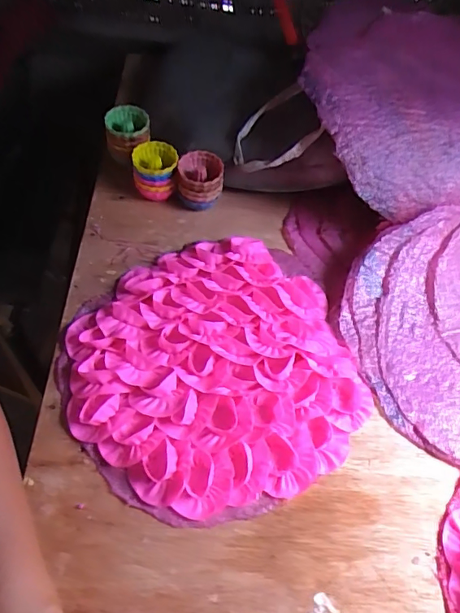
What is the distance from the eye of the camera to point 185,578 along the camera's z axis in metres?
0.455

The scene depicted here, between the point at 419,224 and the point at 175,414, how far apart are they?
0.399 metres

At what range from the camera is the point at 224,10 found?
46.56 inches

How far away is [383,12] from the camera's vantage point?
85.4 cm

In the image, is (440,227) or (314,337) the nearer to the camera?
(314,337)

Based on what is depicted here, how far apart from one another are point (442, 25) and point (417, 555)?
84.1 cm

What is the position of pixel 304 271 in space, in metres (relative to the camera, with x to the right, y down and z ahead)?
(0.102, -0.048, 0.666)

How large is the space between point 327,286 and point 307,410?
7.30 inches

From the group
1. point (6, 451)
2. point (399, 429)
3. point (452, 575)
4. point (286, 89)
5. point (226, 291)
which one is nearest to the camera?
point (6, 451)

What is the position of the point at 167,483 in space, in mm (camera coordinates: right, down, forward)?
(-62, 177, 486)

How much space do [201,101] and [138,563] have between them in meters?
0.663

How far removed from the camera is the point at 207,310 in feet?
1.923

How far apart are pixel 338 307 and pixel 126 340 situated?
266 millimetres

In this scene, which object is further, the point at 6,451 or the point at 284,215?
the point at 284,215

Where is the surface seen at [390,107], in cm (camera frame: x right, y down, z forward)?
(21.2, -26.3, 64.3)

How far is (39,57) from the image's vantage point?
3.437 ft

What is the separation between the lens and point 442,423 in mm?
551

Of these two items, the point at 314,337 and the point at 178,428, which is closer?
the point at 178,428

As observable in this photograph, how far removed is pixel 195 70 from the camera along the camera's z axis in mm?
847

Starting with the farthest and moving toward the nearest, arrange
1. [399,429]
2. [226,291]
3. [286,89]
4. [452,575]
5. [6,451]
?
1. [286,89]
2. [226,291]
3. [399,429]
4. [452,575]
5. [6,451]

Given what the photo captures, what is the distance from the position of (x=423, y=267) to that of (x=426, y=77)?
0.962ft

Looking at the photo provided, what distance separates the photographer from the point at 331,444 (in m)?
0.527

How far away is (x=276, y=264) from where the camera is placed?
0.656 m
